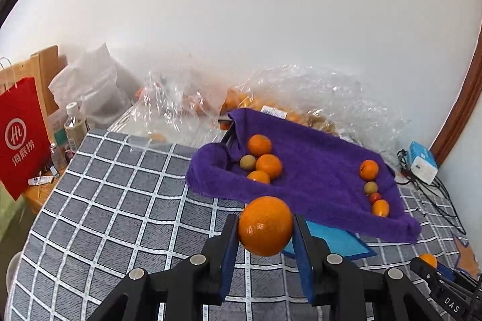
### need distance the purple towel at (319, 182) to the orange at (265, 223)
In the real scene, the purple towel at (319, 182) and the orange at (265, 223) are separated by 25.4 centimeters, point to point.

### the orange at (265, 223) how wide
To grasp the orange at (265, 223), the gripper must open about 2.9 centimeters.

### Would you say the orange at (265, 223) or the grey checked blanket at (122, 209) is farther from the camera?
In terms of distance to the camera, between the orange at (265, 223) and the grey checked blanket at (122, 209) the larger belongs to the grey checked blanket.

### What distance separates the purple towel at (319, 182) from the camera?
From where the picture was taken, the purple towel at (319, 182) is about 34.0 centimeters away.

